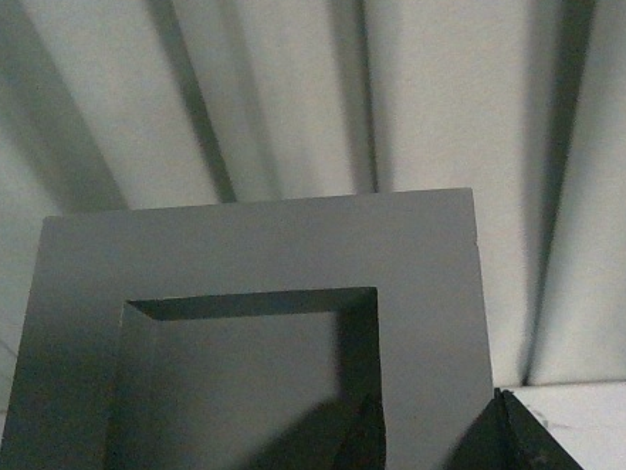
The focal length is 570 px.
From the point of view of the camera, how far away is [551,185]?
349 mm

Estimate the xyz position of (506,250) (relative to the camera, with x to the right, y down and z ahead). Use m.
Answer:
(0.132, 0.011, 0.377)

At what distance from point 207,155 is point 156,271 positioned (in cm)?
25.6

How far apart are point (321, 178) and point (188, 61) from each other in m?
0.095

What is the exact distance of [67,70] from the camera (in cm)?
30.9

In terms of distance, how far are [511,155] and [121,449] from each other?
0.949ft

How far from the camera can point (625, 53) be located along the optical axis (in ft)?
0.859

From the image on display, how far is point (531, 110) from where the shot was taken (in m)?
0.315

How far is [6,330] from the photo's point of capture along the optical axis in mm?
468

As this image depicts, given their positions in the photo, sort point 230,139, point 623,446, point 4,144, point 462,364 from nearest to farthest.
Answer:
point 462,364 < point 230,139 < point 4,144 < point 623,446

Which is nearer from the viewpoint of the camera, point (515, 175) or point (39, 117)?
point (515, 175)

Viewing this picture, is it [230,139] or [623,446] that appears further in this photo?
[623,446]

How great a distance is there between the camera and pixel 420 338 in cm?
9.6

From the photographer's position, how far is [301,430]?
105 millimetres

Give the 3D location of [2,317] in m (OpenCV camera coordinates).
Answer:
(-0.240, 0.065, 0.457)

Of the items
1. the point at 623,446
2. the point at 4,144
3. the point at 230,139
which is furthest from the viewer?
the point at 623,446

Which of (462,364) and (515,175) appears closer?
(462,364)

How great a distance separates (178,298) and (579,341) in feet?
1.298

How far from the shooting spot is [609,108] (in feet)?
0.925

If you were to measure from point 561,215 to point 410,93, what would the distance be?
0.425 ft

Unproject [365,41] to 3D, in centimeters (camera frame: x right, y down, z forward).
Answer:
(2.8, -9.8, 29.6)

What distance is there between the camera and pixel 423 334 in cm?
9.7

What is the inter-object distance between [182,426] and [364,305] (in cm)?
4.2
